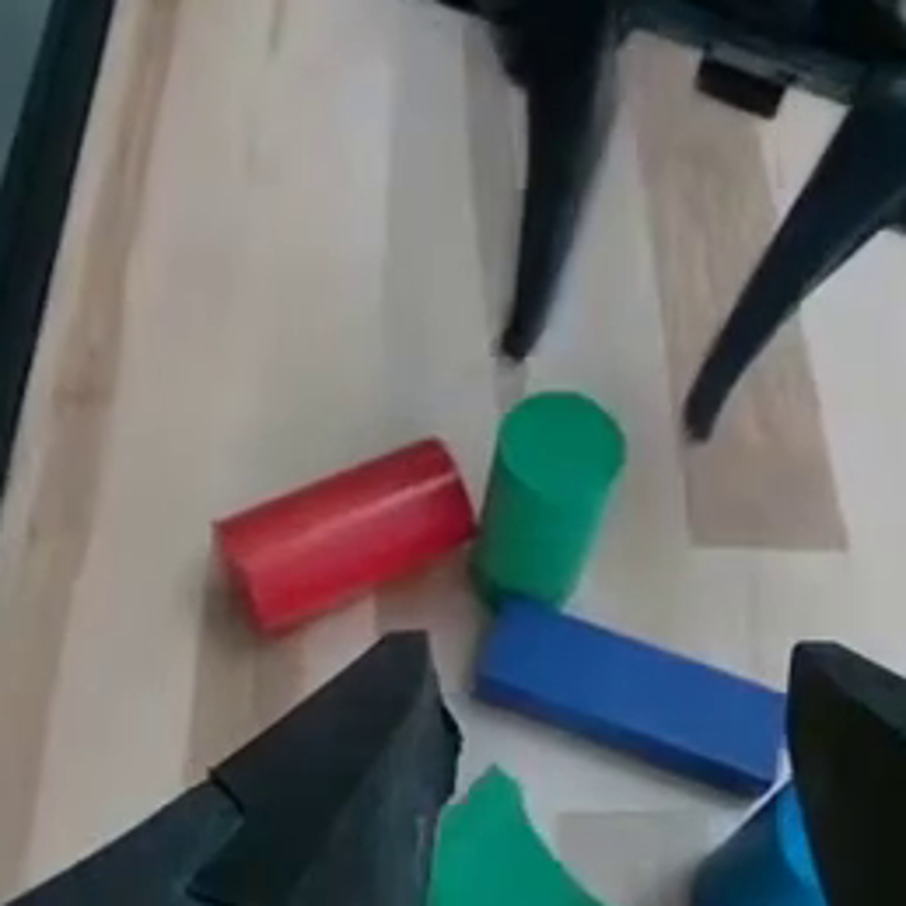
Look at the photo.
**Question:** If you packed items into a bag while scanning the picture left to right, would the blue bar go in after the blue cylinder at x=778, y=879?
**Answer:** No

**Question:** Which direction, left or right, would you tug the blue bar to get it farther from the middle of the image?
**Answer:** Right

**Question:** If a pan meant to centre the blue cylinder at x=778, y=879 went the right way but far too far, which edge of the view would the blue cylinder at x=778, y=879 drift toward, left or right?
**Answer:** Left

